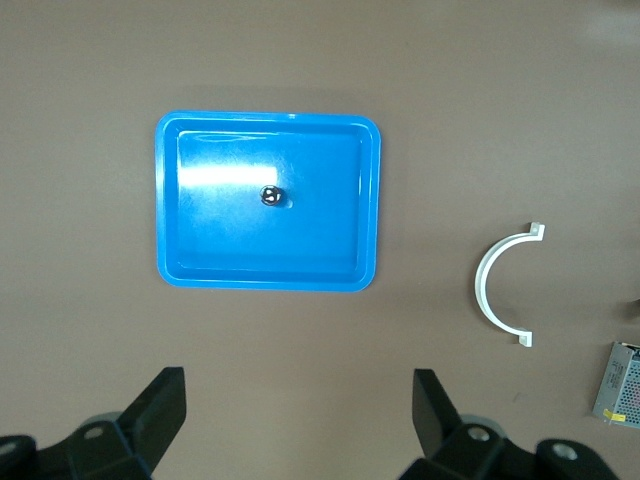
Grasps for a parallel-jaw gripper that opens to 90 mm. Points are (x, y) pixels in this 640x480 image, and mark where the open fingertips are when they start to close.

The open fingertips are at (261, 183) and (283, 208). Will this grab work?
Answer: Yes

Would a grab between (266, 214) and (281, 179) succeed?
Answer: Yes

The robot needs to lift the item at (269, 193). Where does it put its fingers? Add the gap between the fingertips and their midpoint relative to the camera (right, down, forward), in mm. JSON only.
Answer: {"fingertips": [[271, 212], [274, 179]], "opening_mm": 50, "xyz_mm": [-77, -74, 594]}

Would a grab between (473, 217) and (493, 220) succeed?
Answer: No

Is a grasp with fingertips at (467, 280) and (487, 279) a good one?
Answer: Yes

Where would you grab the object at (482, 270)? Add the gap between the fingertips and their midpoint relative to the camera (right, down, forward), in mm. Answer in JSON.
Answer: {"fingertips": [[467, 281], [487, 282]], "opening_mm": 33, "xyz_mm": [247, 60, 620]}

